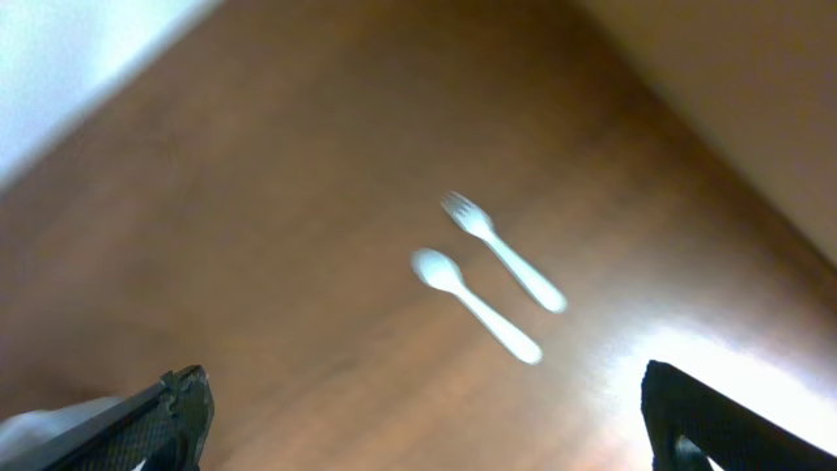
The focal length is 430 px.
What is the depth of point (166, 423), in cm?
8.0
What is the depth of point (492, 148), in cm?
45.3
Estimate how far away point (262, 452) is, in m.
0.435
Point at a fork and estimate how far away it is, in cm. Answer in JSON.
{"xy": [468, 216], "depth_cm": 44.3}
